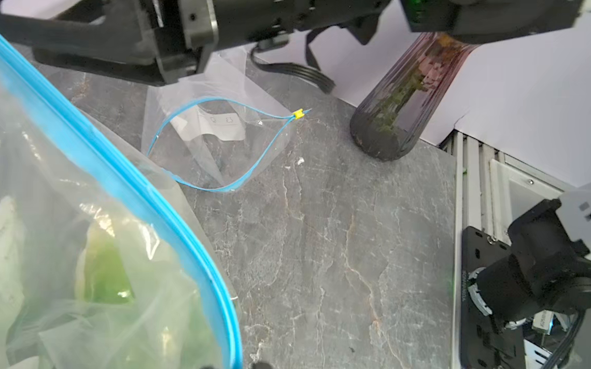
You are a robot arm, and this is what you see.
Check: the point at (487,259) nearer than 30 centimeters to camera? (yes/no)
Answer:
no
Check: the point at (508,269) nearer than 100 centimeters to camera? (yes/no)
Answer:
yes
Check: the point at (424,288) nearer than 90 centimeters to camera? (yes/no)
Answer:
yes
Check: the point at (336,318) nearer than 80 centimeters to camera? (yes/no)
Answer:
yes
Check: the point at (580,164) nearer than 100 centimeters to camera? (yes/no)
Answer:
yes
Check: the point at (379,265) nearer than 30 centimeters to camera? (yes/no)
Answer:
no
